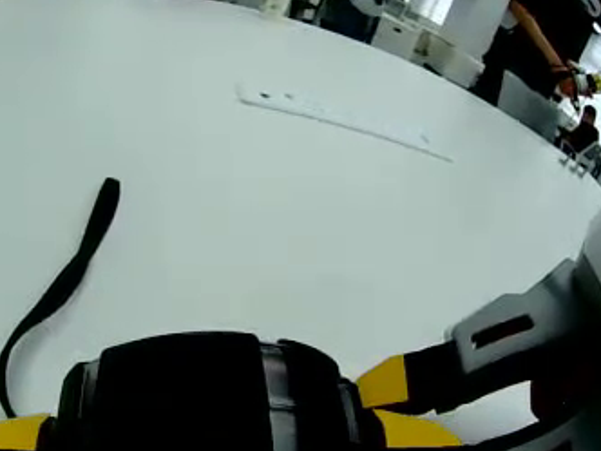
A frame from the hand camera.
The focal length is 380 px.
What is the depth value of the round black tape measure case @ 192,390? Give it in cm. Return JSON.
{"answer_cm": 7.2}
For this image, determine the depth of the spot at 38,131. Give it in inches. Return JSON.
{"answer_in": 9.5}
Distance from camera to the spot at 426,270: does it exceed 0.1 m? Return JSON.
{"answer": true}
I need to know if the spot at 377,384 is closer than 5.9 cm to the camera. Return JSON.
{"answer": false}
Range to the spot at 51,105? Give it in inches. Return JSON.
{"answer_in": 10.7}
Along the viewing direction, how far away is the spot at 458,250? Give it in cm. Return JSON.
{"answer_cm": 33.6}
